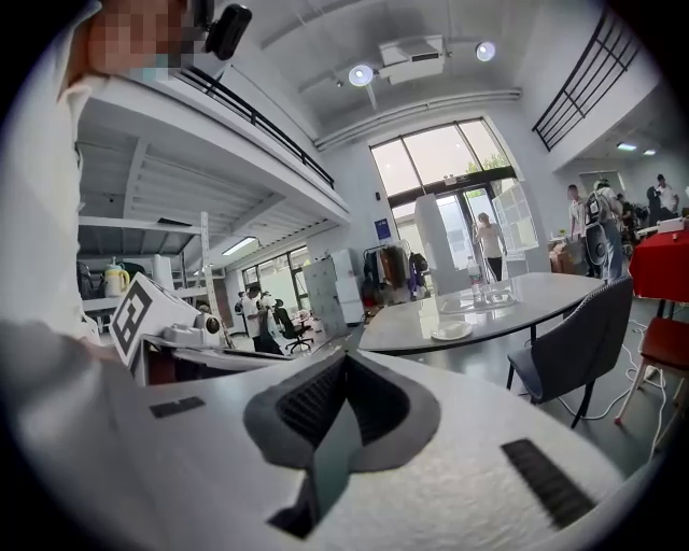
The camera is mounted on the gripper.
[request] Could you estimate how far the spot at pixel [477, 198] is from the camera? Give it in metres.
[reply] About 3.07 meters from the camera.
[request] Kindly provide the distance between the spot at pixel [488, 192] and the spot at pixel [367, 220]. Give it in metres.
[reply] approx 3.06 meters
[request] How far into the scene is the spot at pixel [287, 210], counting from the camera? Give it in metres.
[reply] I'd say 3.04 meters.
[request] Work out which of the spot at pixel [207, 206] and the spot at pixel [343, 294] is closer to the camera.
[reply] The spot at pixel [207, 206] is closer.
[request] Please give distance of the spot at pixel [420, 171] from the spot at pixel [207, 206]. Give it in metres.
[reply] Best guess: 4.60 meters.
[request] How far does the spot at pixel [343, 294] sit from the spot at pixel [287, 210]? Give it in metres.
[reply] Close to 2.10 meters.
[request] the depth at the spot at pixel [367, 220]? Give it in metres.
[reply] Somewhere near 3.76 meters.
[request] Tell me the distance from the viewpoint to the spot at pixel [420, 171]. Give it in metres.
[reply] About 3.56 meters.
